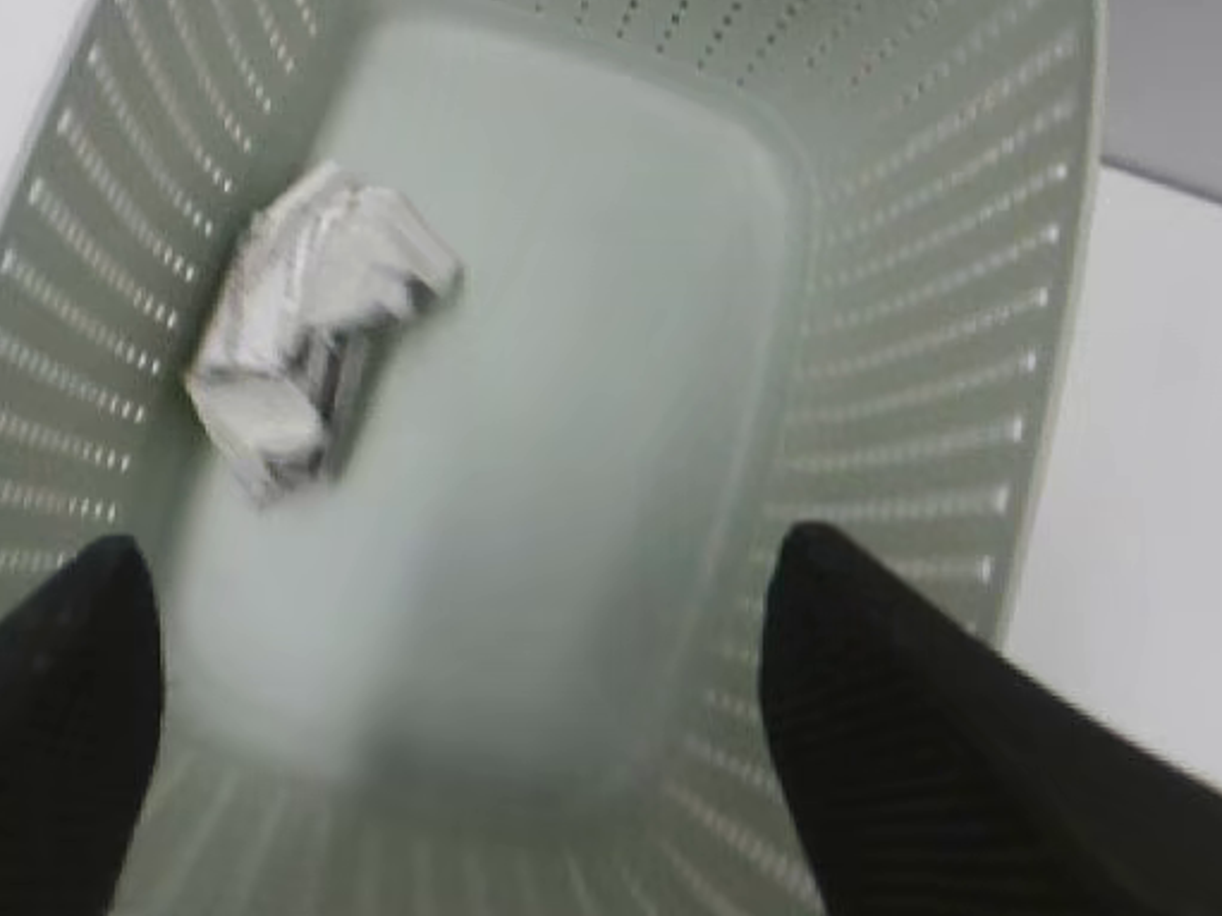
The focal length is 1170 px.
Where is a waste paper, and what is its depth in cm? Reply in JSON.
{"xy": [314, 326], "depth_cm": 24.5}
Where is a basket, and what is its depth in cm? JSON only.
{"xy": [909, 469], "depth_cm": 19.9}
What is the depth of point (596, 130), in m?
0.26
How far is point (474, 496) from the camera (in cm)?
24.6
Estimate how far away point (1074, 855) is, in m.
0.07
